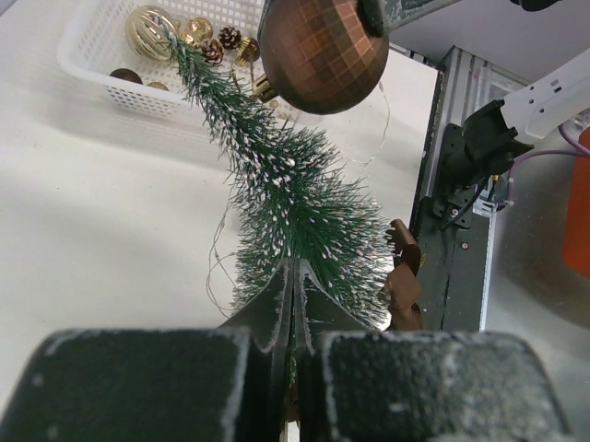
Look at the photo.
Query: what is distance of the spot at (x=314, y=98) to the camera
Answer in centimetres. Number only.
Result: 13.1
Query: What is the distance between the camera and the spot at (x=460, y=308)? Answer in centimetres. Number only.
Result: 53.1
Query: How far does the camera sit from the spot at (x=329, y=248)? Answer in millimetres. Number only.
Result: 155
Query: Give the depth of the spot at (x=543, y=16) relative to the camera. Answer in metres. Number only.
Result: 0.633
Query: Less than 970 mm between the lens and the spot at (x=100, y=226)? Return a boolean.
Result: true
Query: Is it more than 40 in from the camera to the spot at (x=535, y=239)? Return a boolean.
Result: false
